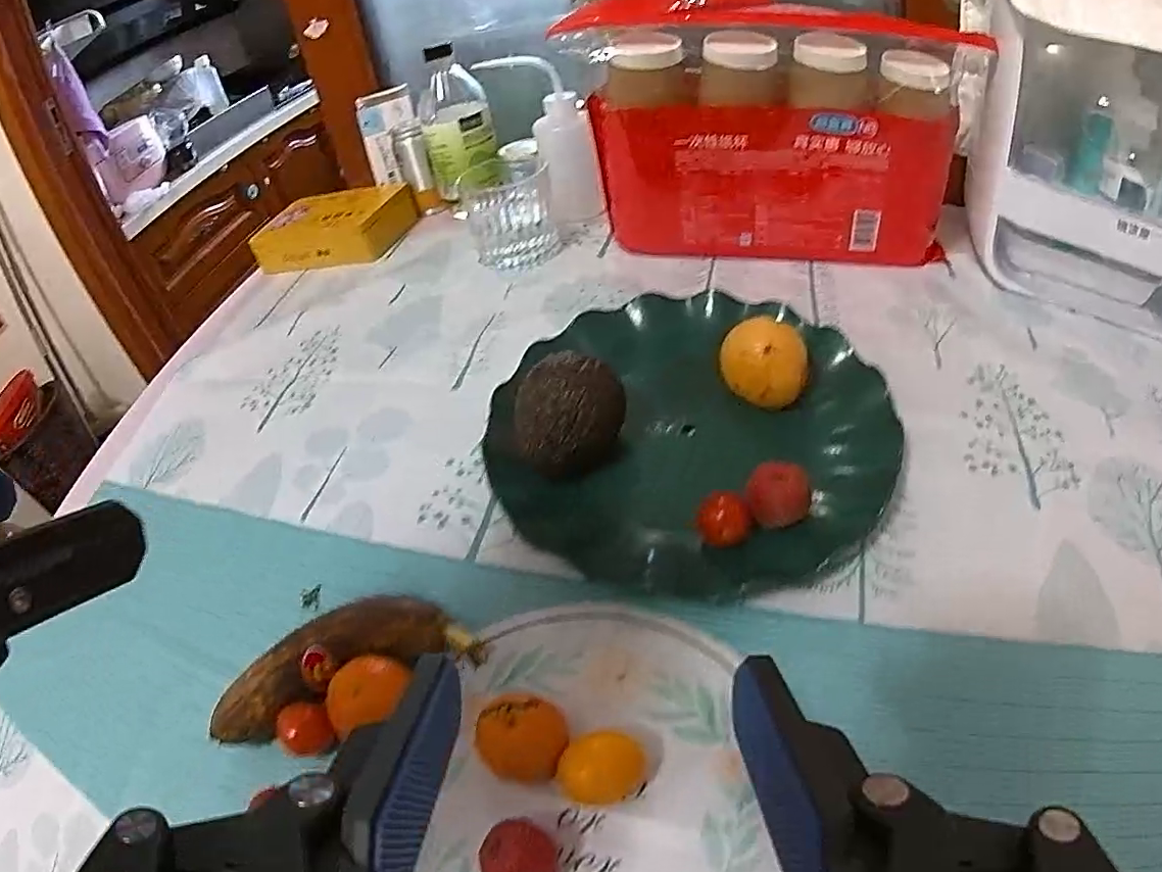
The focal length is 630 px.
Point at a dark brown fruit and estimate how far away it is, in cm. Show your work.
Pixel: (573, 399)
Edges: (569, 352), (569, 476)
Size in pixels = 476 - 352 = 124 px
Actual size ~ 6.8 cm
Distance from the camera = focal length * actual size / size in pixels = 630 * 6.8 / 124 = 34.5 cm
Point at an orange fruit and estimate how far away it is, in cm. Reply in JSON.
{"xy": [522, 736], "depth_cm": 24.3}
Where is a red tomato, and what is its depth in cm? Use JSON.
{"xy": [721, 519], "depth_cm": 30.2}
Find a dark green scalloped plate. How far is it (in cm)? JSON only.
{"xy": [624, 519], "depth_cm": 33.6}
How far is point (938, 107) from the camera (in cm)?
33.9
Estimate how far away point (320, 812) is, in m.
0.073
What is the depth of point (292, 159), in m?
1.459
